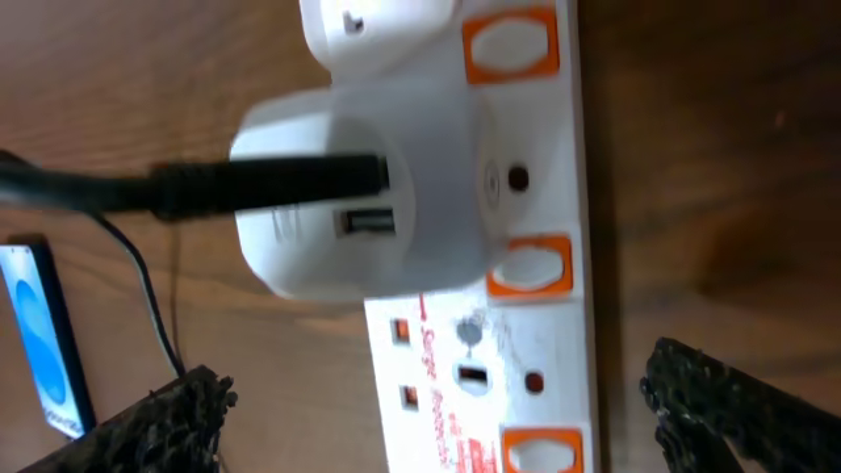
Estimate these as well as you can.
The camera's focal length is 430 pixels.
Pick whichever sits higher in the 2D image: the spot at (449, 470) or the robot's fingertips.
The robot's fingertips.
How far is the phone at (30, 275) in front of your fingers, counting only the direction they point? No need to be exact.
19 centimetres.
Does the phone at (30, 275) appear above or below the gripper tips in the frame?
Above.
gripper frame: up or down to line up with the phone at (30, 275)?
Down.
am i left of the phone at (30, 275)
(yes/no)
no
